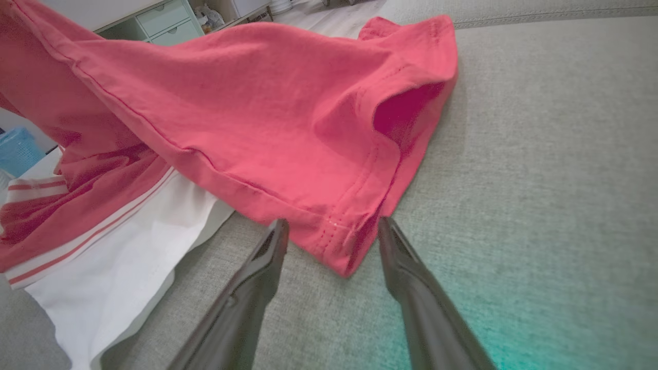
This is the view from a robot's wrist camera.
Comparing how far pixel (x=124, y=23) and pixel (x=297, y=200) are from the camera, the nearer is pixel (x=297, y=200).
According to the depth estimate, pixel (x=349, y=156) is 14.0 cm from the camera.
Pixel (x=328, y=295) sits 10.5 cm from the camera.
